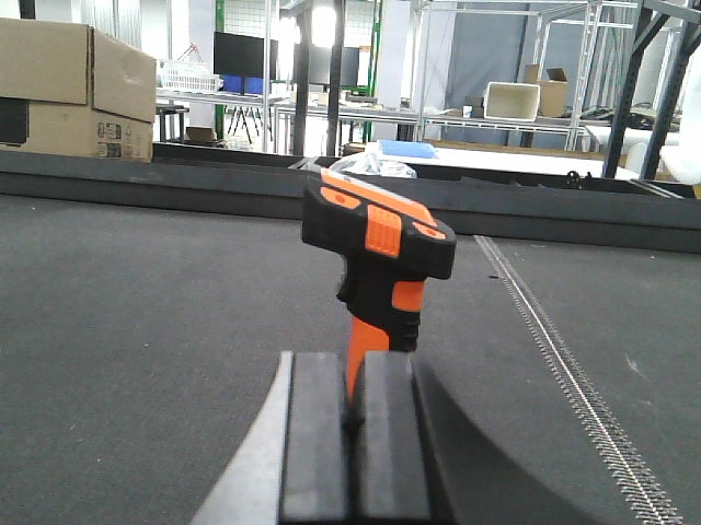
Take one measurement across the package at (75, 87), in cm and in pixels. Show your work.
Real span ~ 21.9 cm
Opposite edges: (70, 154), (80, 25)
Apparent span = sqrt((80 - 70)**2 + (154 - 25)**2) = 129 px
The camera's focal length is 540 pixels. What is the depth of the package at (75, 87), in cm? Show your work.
Depth = focal length * real span / apparent span = 540 * 21.9 / 129 = 91.7 cm
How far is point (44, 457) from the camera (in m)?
0.342
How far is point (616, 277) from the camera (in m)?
0.761
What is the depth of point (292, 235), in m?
0.837
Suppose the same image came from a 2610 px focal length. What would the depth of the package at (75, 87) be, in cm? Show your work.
Depth = focal length * real span / apparent span = 2610 * 21.9 / 129 = 443.1 cm
